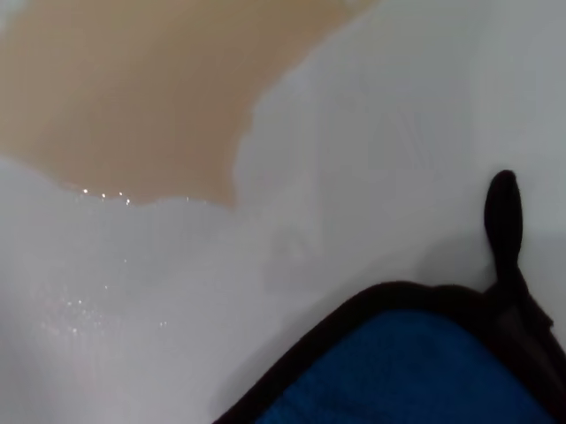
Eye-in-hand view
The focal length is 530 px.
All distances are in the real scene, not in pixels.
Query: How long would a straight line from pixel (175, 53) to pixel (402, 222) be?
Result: I get 11.2cm.
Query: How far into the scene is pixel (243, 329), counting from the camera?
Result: Roughly 20.4cm.
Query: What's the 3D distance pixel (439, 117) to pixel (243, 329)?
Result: Roughly 11.3cm.
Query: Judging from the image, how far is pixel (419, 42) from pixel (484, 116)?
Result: Somewhere around 3.9cm.
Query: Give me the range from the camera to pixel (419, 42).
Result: Around 21.7cm.
